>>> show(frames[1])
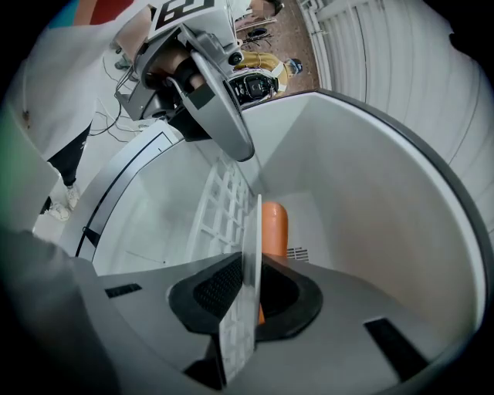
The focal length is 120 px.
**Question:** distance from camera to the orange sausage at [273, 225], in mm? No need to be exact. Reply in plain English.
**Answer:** From the viewpoint of this photo, the orange sausage at [273, 225] is 128 millimeters away.

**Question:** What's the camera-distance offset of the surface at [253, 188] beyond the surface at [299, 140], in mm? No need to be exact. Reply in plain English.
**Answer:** The offset in depth of the surface at [253, 188] relative to the surface at [299, 140] is 82 millimeters.

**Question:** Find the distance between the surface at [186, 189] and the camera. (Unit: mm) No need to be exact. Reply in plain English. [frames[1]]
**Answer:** The depth of the surface at [186, 189] is 249 millimeters.

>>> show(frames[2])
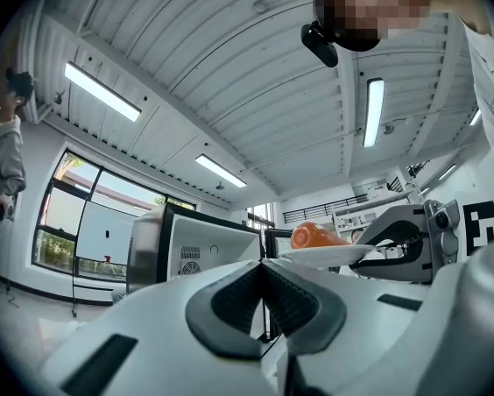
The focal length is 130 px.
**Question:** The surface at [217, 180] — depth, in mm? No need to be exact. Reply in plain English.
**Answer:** The surface at [217, 180] lies at roughly 3320 millimeters from the camera.

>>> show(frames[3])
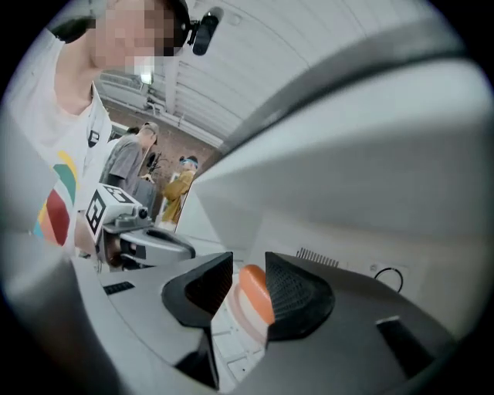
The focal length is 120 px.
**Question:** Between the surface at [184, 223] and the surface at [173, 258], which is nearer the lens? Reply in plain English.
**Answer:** Between the surface at [184, 223] and the surface at [173, 258], the nearer to the camera turns out to be the surface at [173, 258].

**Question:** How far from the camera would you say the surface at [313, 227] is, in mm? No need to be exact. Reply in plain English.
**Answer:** In this image, the depth of the surface at [313, 227] is roughly 189 millimeters.

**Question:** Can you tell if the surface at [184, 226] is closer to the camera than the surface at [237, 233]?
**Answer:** Yep

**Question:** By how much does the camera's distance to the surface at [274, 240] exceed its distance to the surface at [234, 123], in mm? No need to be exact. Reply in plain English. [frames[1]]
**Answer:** Along the optical axis, the surface at [274, 240] lies beyond the surface at [234, 123] by 30 millimeters.

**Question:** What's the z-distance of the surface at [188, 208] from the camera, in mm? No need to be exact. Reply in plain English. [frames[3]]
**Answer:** Measured from the camera, the surface at [188, 208] is 218 millimeters away.

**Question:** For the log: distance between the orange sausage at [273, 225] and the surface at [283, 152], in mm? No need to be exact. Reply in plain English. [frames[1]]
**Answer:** The segment joining the orange sausage at [273, 225] and the surface at [283, 152] has a length of 126 millimeters.

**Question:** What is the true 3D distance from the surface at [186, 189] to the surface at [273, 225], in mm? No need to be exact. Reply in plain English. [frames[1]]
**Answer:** The direct distance between the surface at [186, 189] and the surface at [273, 225] works out to 214 millimeters.

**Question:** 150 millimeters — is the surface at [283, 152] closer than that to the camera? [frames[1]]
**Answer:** Nope

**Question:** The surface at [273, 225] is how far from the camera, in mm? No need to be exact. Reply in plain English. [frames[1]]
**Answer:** The surface at [273, 225] appears at a camera distance of 128 millimeters.

